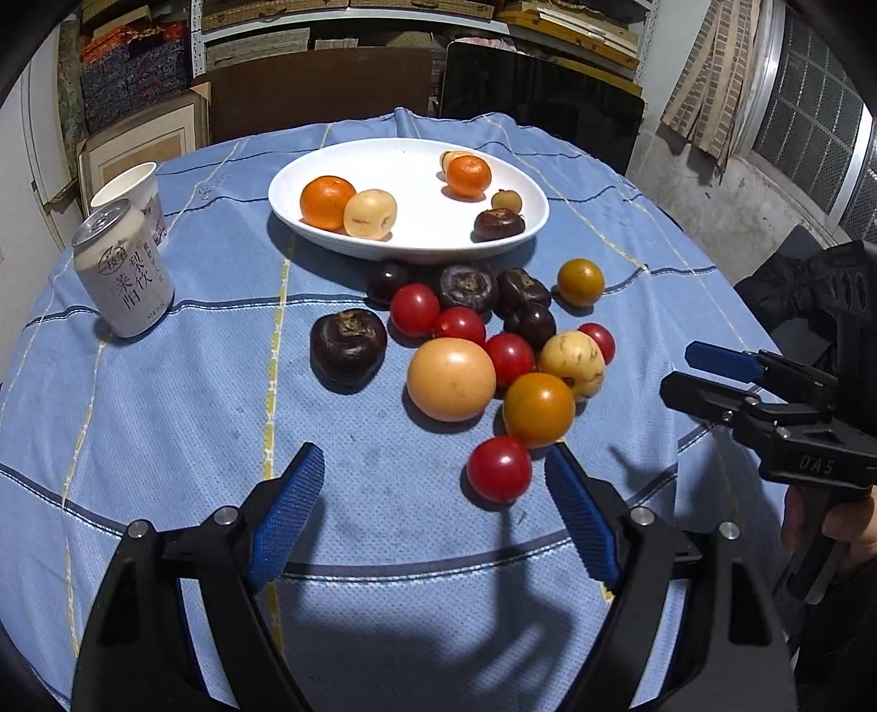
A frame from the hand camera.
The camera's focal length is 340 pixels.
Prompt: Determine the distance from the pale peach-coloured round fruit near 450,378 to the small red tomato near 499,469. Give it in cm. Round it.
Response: About 5 cm

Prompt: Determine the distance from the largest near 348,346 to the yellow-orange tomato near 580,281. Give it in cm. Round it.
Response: About 17 cm

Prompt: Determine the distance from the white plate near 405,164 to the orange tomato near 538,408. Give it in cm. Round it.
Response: About 33 cm

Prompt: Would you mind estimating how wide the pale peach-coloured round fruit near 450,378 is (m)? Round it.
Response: About 0.04 m

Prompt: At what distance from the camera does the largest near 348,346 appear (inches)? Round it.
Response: About 7 in

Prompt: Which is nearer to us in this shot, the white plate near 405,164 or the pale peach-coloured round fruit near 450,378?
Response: The pale peach-coloured round fruit

